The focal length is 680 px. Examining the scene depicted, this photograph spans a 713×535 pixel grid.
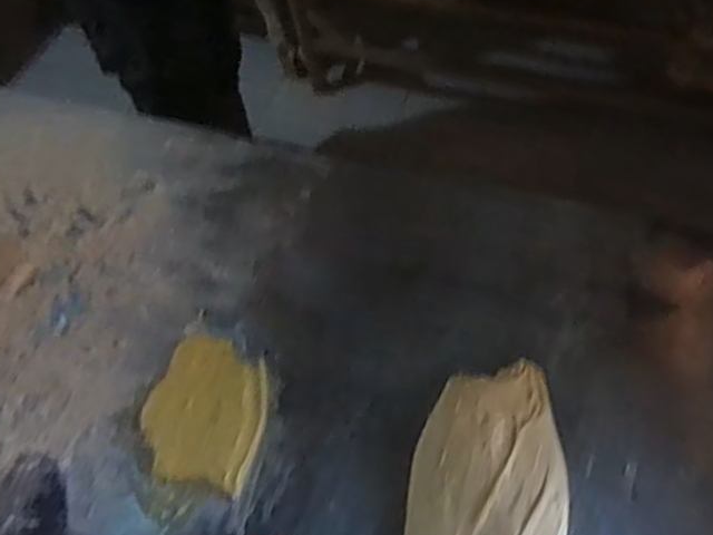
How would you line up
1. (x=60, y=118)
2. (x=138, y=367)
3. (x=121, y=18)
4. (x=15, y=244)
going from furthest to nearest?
(x=121, y=18), (x=60, y=118), (x=15, y=244), (x=138, y=367)

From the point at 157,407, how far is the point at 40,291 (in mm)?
200

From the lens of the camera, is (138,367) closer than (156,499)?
No

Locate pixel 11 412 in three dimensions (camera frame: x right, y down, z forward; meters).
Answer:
(-0.314, 0.132, 0.730)

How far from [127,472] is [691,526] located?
1.656 feet

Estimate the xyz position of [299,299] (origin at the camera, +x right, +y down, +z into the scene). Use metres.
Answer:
(-0.054, 0.031, 0.745)

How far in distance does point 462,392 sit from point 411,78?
1614 mm

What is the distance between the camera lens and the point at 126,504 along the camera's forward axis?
669 mm

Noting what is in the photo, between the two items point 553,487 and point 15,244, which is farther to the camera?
point 15,244

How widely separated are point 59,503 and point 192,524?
0.397 feet

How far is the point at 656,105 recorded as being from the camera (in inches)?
68.96

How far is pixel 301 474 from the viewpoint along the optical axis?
25.70 inches

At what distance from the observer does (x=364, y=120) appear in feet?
7.060

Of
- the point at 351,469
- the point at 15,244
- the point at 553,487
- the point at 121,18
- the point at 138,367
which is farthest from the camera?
the point at 121,18

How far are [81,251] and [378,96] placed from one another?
144.8cm

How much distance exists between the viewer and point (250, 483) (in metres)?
0.653

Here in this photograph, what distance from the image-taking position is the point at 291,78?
203.7cm

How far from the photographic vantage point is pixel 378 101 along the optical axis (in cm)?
212.5

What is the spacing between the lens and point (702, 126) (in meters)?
1.692

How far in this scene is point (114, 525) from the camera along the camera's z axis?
0.663 meters

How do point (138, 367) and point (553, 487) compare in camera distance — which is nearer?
point (553, 487)

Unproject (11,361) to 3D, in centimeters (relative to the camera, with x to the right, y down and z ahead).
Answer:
(-32.8, 8.8, 75.7)

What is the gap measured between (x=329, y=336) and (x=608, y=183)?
1.448m
